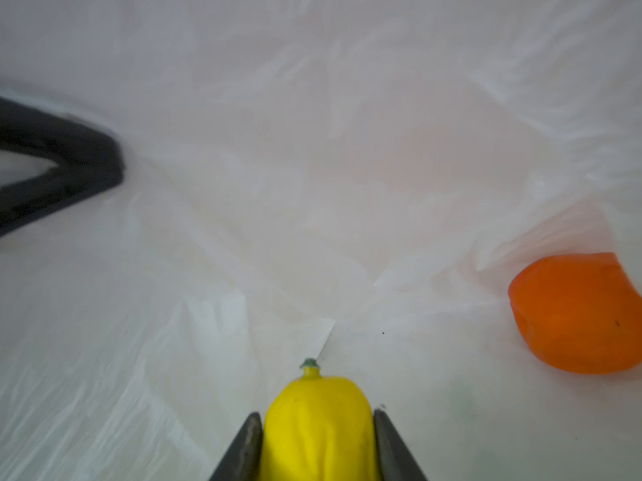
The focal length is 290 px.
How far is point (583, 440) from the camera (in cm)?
18.5
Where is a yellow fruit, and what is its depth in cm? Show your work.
Position in the image: (320, 451)
Opposite edges: (264, 433), (374, 433)
Apparent size = 374 − 264 = 110 px
Physical size ≈ 3.1 cm
Distance from the camera = focal length × physical size ÷ apparent size = 290 × 3.1 ÷ 110 = 8.2 cm
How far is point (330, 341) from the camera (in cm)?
36.1
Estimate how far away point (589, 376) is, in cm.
20.2
